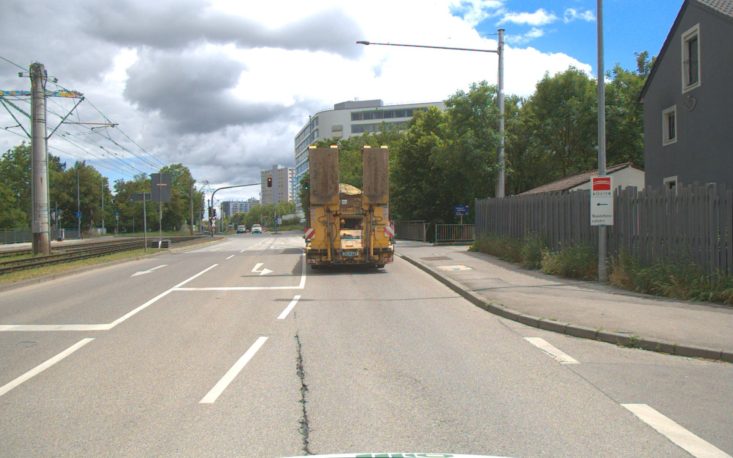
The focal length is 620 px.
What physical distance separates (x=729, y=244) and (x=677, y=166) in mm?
14550

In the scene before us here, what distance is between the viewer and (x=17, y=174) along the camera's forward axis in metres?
61.3

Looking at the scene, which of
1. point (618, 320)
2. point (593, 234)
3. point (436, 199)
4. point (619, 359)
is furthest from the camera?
point (436, 199)

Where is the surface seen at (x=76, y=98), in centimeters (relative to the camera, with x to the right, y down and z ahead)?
(-1393, -568, 2901)

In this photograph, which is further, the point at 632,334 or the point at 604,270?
the point at 604,270

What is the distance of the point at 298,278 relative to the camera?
54.3 feet

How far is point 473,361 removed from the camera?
268 inches

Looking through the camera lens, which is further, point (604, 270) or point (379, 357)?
point (604, 270)

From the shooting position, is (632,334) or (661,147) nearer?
(632,334)

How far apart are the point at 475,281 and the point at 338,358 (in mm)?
7185

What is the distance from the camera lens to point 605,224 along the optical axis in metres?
12.9

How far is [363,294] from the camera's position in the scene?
1289 centimetres

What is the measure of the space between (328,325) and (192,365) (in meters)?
2.79

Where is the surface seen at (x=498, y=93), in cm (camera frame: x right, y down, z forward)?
(689, -688, 3376)

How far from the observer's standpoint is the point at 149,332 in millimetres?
8555

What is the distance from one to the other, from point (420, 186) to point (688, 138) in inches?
805

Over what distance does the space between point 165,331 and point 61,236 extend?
65.2m

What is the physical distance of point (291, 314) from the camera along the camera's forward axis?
1019cm

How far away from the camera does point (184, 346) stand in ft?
25.0

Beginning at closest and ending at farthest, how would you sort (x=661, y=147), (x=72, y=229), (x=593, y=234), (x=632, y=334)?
(x=632, y=334)
(x=593, y=234)
(x=661, y=147)
(x=72, y=229)

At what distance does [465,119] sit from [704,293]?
79.4 feet

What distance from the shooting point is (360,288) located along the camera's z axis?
1398 centimetres

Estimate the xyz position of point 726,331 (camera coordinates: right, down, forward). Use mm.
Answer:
(4644, 1332, 8093)
